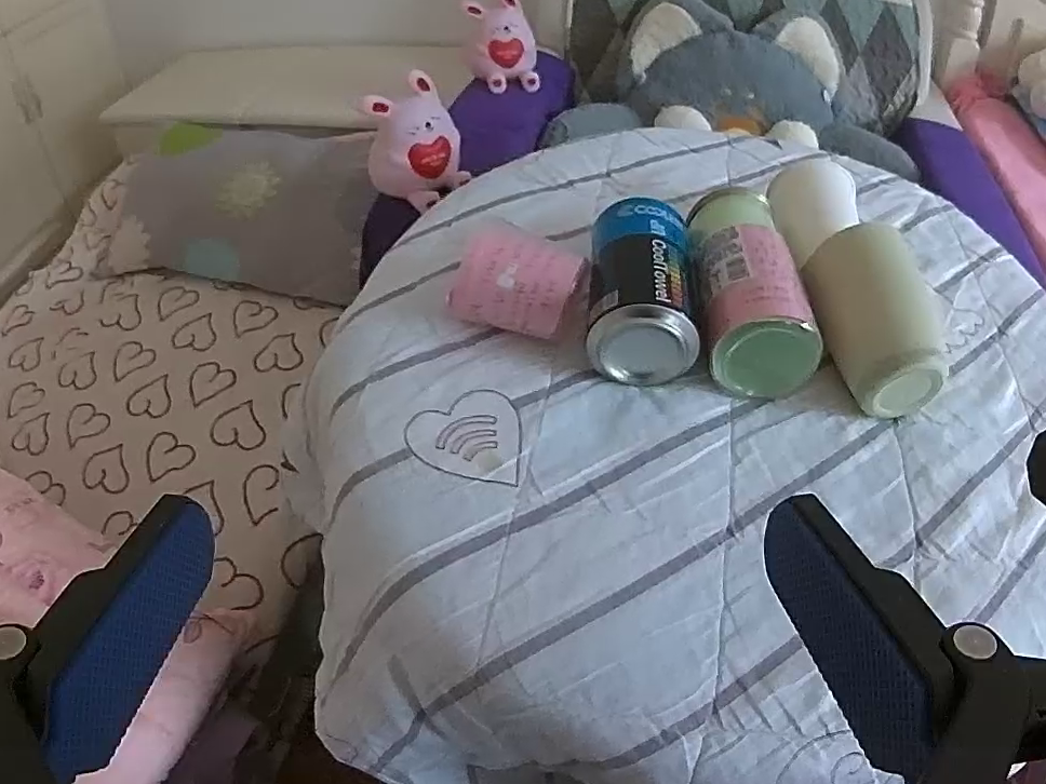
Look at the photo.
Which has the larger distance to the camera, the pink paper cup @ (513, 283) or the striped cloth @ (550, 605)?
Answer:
pink paper cup
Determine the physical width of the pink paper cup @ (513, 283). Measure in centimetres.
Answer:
6.6
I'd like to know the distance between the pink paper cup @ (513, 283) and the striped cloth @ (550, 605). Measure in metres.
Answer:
0.181
